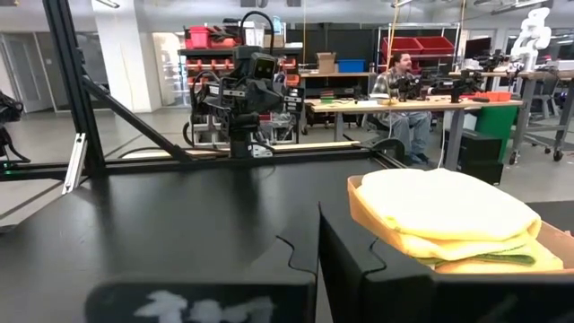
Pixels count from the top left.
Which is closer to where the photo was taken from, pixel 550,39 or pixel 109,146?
pixel 550,39
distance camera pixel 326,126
3.72 m
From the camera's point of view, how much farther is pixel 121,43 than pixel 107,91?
4.47 m
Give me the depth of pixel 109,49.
5.15 m
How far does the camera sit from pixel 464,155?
2.70 m
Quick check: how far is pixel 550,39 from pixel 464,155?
1.47 m
